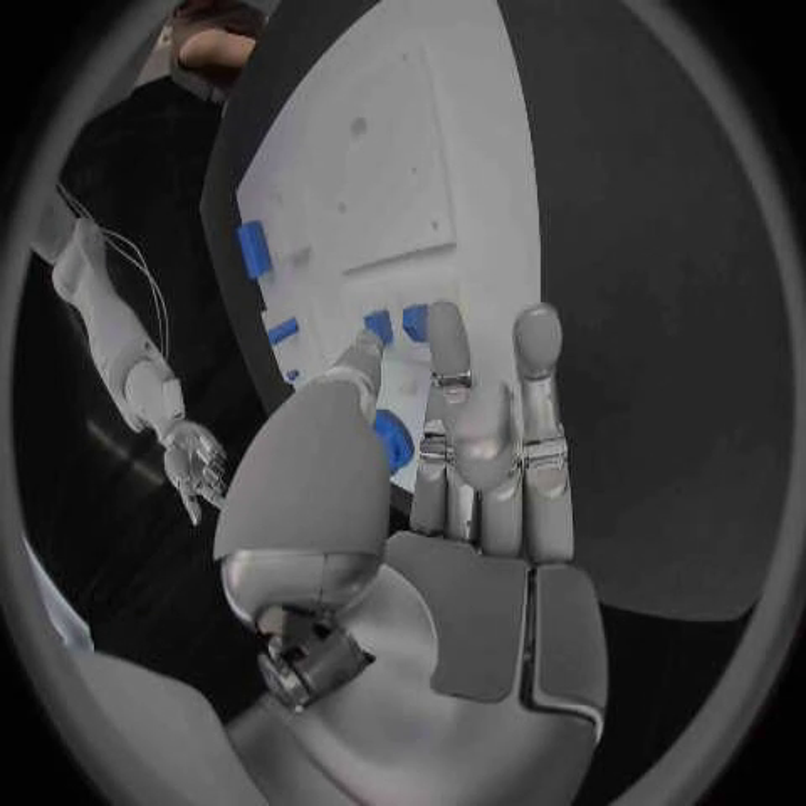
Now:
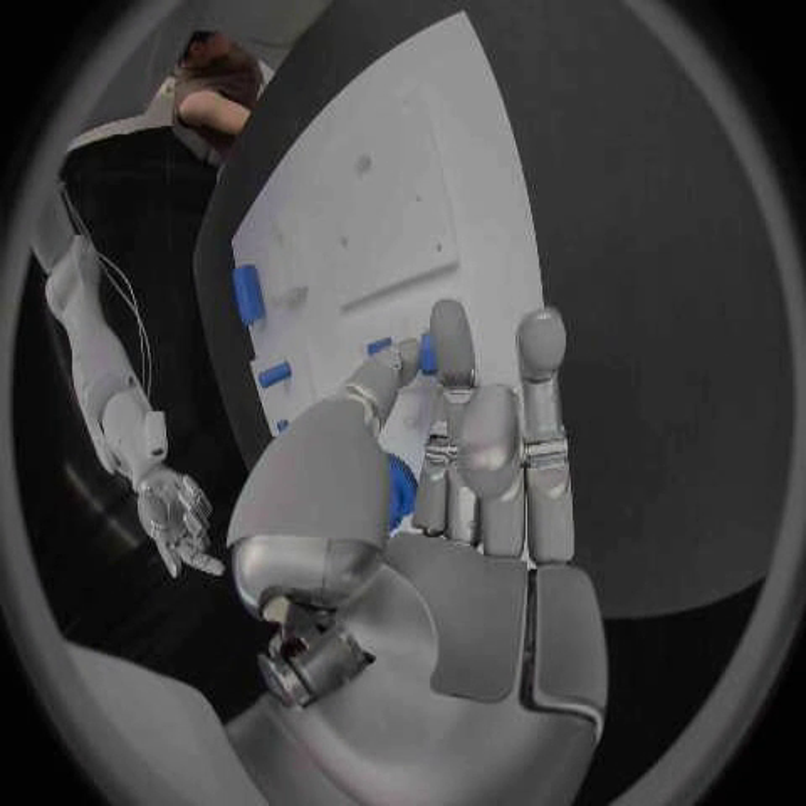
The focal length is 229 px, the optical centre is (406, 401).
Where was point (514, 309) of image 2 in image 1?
[513, 293]
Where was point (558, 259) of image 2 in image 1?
[564, 252]
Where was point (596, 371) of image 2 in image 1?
[592, 375]
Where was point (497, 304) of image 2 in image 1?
[494, 290]
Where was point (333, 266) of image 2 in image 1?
[333, 232]
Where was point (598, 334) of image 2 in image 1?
[599, 339]
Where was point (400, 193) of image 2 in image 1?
[397, 163]
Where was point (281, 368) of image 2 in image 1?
[289, 324]
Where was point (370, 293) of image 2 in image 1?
[368, 263]
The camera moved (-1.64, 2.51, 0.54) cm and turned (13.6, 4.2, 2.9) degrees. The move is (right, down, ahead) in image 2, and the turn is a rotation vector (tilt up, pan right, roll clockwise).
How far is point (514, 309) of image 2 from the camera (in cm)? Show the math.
Same point in image 1: (513, 293)
Lens distortion: too large to triangulate
Depth by eye ≈ 13.0 cm
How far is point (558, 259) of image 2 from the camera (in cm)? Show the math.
Same point in image 1: (564, 252)
Lens distortion: too large to triangulate
Depth by eye ≈ 10.9 cm
